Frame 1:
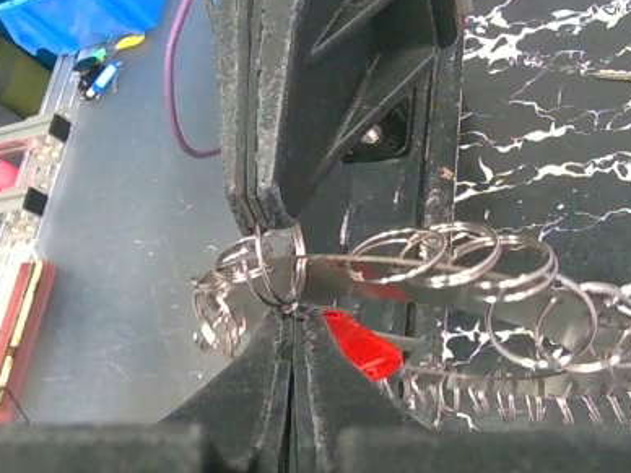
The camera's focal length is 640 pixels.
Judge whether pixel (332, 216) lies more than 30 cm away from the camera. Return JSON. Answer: {"estimate": true}
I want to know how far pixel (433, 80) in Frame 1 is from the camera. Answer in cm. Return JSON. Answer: {"estimate_cm": 56.7}
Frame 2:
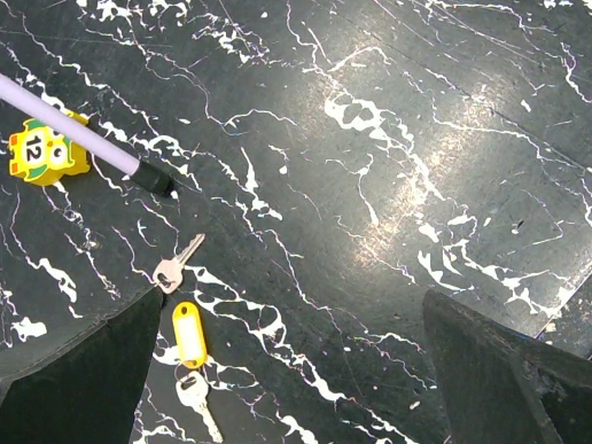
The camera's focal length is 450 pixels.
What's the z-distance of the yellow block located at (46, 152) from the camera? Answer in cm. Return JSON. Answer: {"estimate_cm": 37.6}
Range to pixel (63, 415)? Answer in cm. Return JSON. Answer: {"estimate_cm": 9.0}
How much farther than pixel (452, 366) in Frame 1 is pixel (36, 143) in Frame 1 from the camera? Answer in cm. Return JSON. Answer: {"estimate_cm": 39.3}
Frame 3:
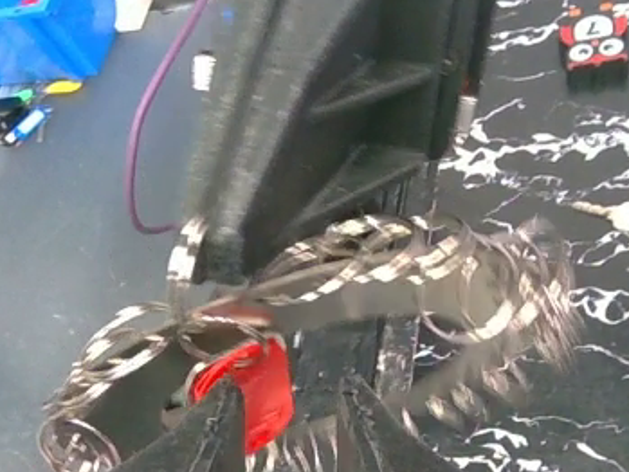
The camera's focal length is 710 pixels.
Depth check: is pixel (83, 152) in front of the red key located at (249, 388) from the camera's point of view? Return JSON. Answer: {"estimate": false}
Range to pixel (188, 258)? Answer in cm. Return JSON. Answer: {"estimate_cm": 12.3}
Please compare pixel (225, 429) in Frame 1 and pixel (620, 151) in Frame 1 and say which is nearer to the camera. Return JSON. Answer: {"estimate": "pixel (225, 429) in Frame 1"}
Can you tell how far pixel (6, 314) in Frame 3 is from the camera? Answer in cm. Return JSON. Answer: {"estimate_cm": 69.1}
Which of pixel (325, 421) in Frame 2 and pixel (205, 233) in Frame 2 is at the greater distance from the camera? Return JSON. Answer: {"estimate": "pixel (205, 233) in Frame 2"}
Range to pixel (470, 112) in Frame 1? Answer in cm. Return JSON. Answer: {"estimate_cm": 54.0}
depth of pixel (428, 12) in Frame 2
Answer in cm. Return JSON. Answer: {"estimate_cm": 31.6}
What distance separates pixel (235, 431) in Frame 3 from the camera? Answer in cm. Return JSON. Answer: {"estimate_cm": 12.0}
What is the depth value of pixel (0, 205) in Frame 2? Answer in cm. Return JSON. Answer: {"estimate_cm": 40.7}
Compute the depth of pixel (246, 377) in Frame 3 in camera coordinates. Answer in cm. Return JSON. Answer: {"estimate_cm": 13.7}
